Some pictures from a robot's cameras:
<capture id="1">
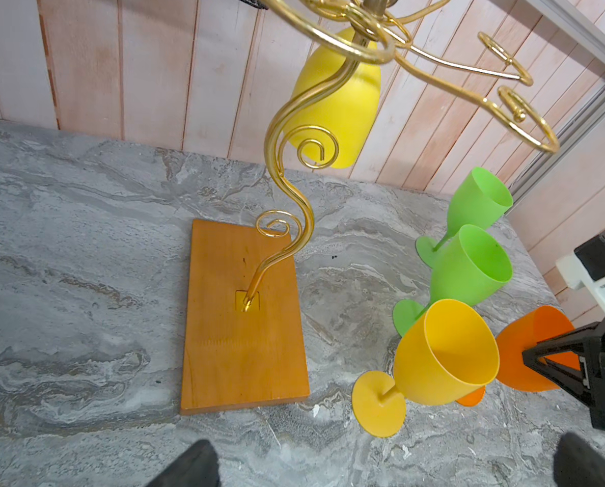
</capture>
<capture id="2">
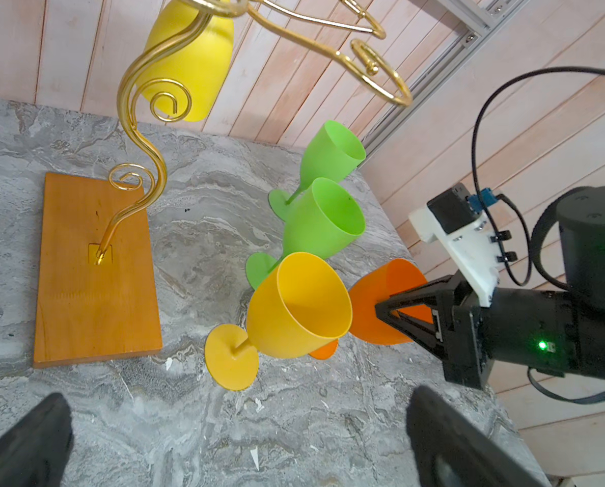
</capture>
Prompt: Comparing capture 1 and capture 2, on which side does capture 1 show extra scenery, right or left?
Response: Left

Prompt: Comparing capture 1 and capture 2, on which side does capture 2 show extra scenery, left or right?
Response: Right

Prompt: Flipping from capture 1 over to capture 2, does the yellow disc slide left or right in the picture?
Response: Left

